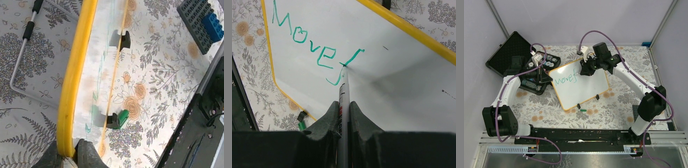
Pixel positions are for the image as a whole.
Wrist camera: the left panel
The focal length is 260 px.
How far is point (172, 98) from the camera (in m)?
0.527
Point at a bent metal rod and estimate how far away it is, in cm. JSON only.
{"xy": [20, 59], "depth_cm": 34.8}
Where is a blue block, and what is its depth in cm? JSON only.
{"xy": [212, 27], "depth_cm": 61.3}
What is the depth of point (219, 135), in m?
0.601
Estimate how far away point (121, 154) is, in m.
0.428
